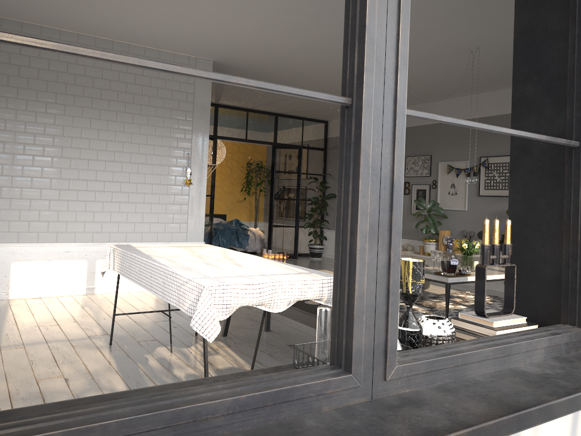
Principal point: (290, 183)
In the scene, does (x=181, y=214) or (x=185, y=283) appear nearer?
(x=185, y=283)

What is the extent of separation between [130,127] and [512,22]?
4345 mm

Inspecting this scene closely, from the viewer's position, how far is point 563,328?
1435mm

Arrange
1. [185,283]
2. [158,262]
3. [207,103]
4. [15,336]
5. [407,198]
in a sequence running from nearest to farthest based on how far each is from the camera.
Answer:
[185,283], [158,262], [15,336], [207,103], [407,198]

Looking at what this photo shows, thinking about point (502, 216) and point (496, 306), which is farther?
point (502, 216)

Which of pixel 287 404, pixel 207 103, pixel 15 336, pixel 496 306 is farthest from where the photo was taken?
pixel 207 103

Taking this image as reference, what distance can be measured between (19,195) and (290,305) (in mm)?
4088

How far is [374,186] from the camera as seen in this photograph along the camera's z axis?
1.02 m

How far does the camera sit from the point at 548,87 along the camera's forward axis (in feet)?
5.42

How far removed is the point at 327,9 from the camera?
4716mm

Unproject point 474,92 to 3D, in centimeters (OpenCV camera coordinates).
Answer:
(287, -142, 782)

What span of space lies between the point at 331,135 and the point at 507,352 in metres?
9.95

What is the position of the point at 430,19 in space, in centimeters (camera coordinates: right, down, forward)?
(136, -159, 485)

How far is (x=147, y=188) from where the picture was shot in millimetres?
6177

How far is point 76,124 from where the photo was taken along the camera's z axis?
5739 millimetres

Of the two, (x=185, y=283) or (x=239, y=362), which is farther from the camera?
(x=239, y=362)

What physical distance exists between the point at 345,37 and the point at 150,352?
3352mm

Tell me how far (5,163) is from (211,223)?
15.2ft

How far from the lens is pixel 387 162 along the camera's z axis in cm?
104

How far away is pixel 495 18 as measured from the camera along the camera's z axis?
15.6ft

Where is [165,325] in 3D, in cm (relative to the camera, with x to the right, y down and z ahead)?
(-114, 129, 458)

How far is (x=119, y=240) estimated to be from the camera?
5.99m

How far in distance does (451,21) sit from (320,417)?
15.4 feet
